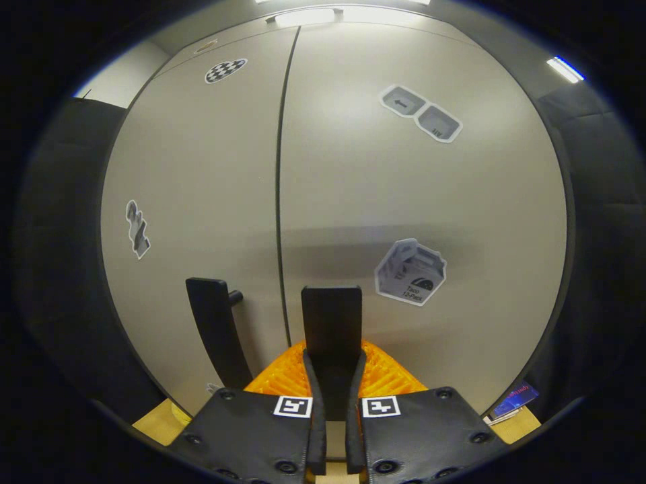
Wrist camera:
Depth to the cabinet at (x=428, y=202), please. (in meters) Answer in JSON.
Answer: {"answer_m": 0.121}
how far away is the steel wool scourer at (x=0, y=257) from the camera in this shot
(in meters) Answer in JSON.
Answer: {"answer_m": null}
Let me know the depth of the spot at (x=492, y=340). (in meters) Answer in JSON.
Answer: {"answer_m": 0.121}
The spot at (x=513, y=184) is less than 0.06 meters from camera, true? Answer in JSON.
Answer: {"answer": false}
